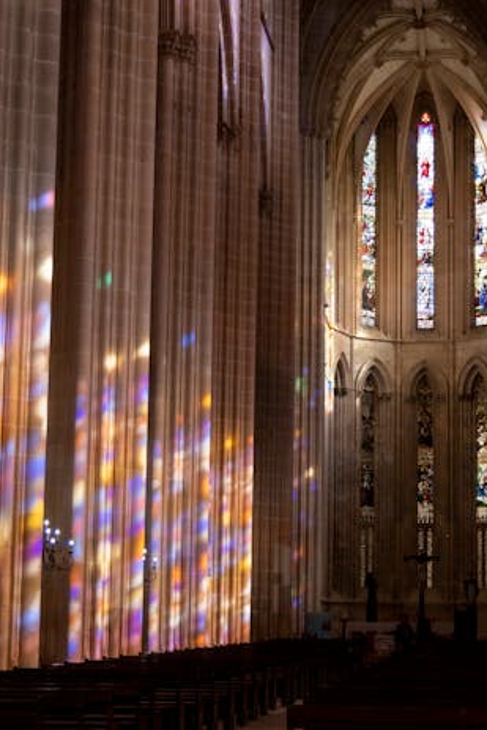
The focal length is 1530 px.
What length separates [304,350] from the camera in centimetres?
4962

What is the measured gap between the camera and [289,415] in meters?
44.9

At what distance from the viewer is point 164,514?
28733 millimetres

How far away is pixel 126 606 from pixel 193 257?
345 inches

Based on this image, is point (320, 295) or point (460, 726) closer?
point (460, 726)

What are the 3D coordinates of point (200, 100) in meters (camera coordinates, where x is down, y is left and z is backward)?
(-5.48, 0.88, -31.69)

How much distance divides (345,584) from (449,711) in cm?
4923

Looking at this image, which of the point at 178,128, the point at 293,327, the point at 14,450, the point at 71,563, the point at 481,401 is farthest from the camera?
the point at 481,401

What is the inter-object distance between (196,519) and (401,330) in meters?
33.8

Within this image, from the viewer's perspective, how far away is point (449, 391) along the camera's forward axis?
62252 millimetres

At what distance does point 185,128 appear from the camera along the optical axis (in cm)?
3134

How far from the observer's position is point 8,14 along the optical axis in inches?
770

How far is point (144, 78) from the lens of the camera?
25726 millimetres

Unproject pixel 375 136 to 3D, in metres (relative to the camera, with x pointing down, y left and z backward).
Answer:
(-9.58, -5.55, -63.92)

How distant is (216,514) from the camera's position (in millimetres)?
34797

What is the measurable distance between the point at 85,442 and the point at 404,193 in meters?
42.3

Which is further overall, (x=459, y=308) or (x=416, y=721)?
(x=459, y=308)

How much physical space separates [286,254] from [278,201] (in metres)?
1.60

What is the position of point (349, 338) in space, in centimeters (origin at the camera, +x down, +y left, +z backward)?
(-108, -427, -6159)

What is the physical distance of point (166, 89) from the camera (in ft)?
103

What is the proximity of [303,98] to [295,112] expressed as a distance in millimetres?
5752

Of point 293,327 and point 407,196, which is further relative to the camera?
point 407,196

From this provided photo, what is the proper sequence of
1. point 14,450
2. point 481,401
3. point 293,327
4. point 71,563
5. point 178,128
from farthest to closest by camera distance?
point 481,401
point 293,327
point 178,128
point 71,563
point 14,450
